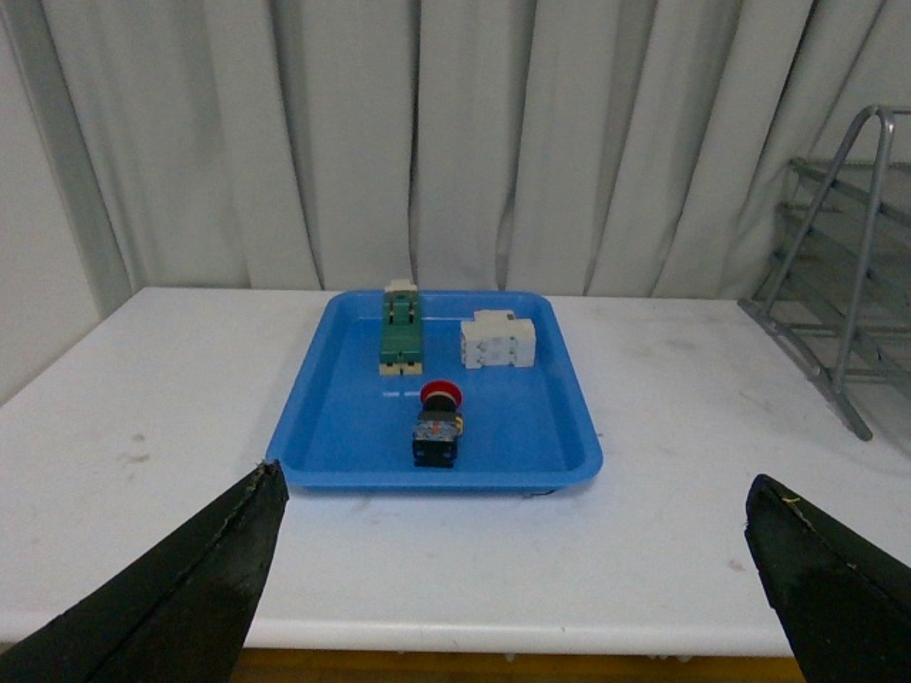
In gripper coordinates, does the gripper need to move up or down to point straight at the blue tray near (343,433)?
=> down
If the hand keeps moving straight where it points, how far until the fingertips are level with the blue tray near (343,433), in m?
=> 0.330 m
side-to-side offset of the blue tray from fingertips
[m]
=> 0.109 m to the left
